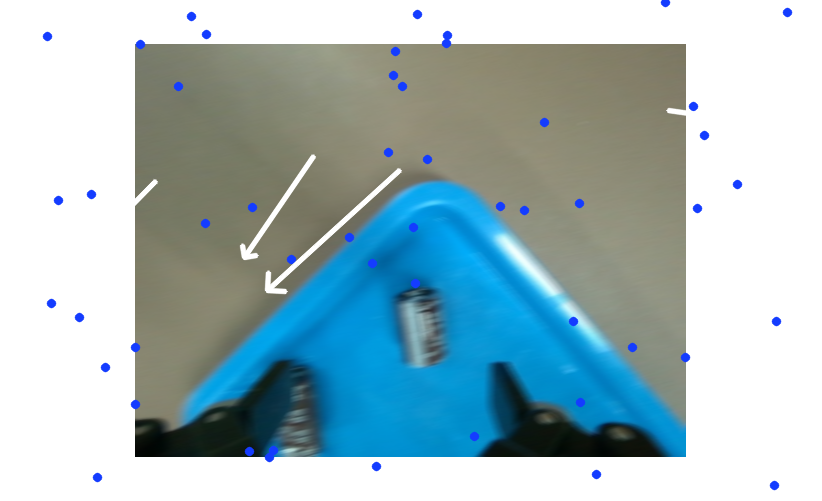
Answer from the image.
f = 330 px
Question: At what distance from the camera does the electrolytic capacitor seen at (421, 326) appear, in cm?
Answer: 21.8 centimeters or so.

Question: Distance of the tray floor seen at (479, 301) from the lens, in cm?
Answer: Its depth is about 23.8 centimeters.

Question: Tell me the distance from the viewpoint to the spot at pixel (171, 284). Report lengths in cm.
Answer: It's roughly 24.4 centimeters from the lens.

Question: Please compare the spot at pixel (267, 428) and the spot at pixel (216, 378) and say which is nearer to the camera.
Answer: The spot at pixel (267, 428) is closer.

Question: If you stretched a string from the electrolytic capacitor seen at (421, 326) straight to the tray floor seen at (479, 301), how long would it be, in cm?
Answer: Roughly 4.9 centimeters.

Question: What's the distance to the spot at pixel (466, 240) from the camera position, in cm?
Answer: Around 22.7 centimeters.

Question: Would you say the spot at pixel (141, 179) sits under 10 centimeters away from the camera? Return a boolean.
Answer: false

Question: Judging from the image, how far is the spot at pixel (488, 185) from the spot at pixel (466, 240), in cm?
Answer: Around 4.0 centimeters, point to point.

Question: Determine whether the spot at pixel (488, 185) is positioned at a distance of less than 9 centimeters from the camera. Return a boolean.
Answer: false

